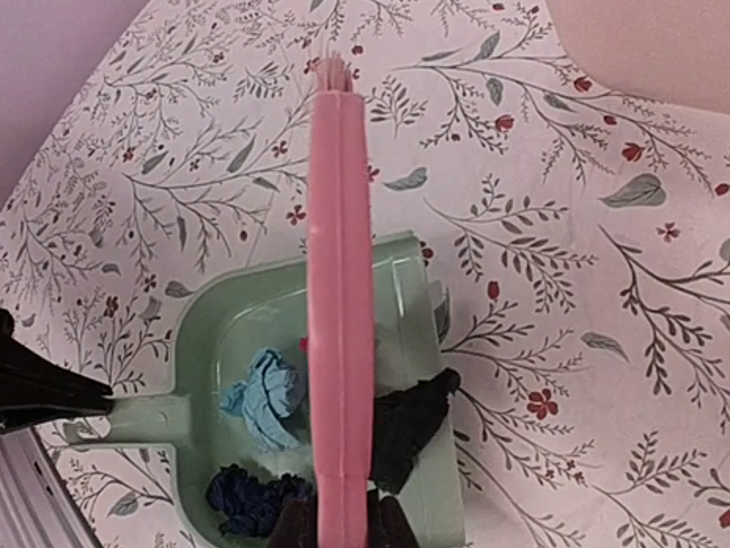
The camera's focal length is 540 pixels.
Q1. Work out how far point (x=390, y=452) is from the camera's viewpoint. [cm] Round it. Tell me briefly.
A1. The z-distance from the camera to point (x=390, y=452) is 20 cm.

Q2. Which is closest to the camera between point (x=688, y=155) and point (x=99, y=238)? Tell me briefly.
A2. Of point (x=688, y=155) and point (x=99, y=238), the shallower in depth is point (x=688, y=155).

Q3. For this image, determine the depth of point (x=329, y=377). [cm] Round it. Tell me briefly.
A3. Point (x=329, y=377) appears at a camera distance of 8 cm.

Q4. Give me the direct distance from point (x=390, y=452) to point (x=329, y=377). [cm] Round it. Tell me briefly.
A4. Taking depth into account, point (x=390, y=452) and point (x=329, y=377) are 14 cm apart.

